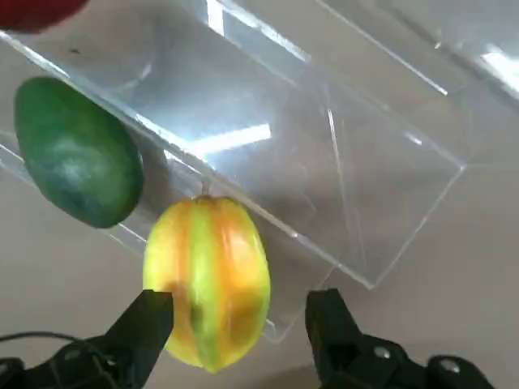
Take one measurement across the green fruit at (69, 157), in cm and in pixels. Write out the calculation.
Physical span ≈ 5.7 cm
Edge pixels: (44, 195), (102, 109)
Apparent span = √((102 − 44)² + (195 − 109)²) = 104 px
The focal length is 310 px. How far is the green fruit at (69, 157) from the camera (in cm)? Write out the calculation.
Depth = focal length × physical span / apparent span = 310 × 5.7 / 104 = 17.0 cm
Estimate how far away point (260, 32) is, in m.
0.23
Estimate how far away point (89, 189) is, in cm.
16.5
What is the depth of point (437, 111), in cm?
24.2
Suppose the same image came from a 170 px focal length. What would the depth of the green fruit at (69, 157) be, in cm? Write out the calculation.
Depth = focal length × physical span / apparent span = 170 × 5.7 / 104 = 9.3 cm
